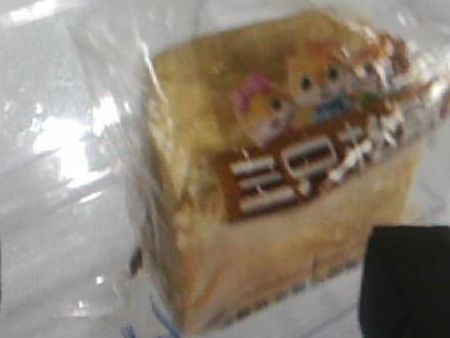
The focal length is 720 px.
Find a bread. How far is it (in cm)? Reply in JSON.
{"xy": [286, 124], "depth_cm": 16.5}
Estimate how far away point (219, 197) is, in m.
0.164
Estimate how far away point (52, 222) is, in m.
0.324
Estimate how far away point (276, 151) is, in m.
0.165
